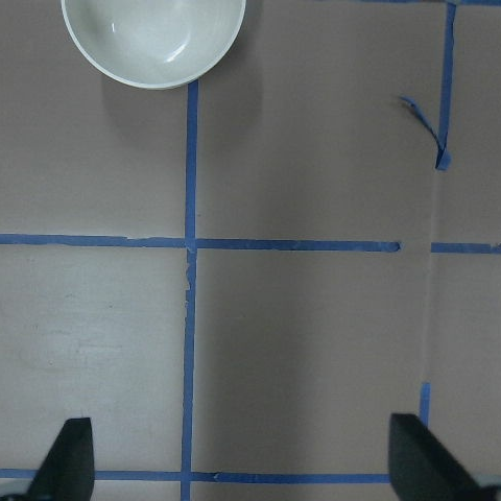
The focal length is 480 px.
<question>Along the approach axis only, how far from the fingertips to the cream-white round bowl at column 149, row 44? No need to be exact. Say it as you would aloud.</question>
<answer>Thirty-two centimetres.</answer>
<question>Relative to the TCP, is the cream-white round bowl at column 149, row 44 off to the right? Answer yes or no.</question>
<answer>No.</answer>
